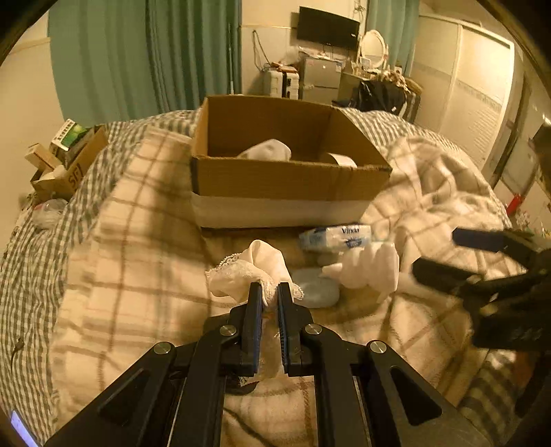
the open cardboard box near (286, 182) distance from lens (centimeters)	19.1
blue-and-white Vinda tissue pack position in the image	(336, 237)
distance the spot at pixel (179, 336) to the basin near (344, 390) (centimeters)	Can't see any basin.
